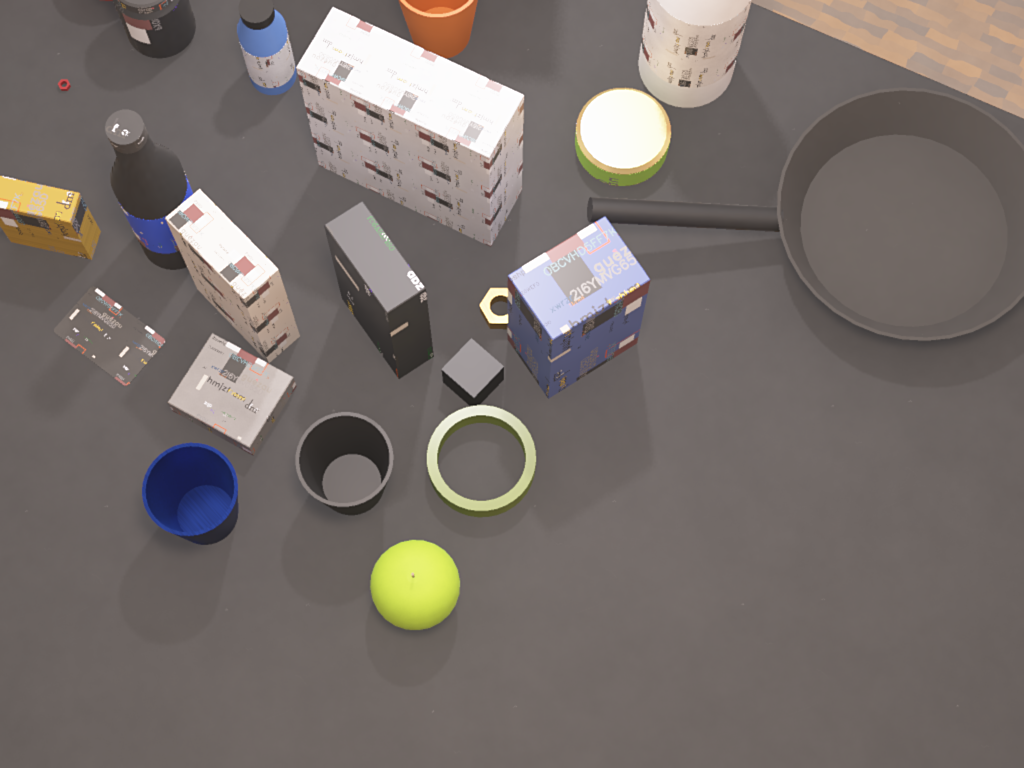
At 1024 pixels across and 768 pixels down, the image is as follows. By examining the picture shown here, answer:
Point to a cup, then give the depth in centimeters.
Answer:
[345,462], 158.9 centimeters

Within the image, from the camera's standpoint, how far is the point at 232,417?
1.576 metres

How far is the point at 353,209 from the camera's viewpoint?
58.17 inches

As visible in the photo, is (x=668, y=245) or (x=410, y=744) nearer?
(x=410, y=744)

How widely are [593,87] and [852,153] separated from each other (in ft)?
0.802

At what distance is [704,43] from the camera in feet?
5.177

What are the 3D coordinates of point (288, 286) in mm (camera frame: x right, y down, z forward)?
(-199, -87, 1641)

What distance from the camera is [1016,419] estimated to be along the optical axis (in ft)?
5.271

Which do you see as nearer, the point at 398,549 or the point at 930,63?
the point at 398,549

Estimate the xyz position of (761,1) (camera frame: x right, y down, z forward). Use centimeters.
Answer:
(32.9, -50.5, 243.3)

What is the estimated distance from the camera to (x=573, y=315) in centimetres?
146.4

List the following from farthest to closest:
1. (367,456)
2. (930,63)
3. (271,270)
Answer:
1. (930,63)
2. (367,456)
3. (271,270)

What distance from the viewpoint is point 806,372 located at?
1.619 meters

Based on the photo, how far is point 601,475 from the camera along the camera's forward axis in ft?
5.217

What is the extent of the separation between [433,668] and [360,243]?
1.184 ft

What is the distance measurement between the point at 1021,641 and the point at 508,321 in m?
0.509

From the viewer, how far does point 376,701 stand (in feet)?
5.023

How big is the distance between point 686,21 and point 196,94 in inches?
18.26
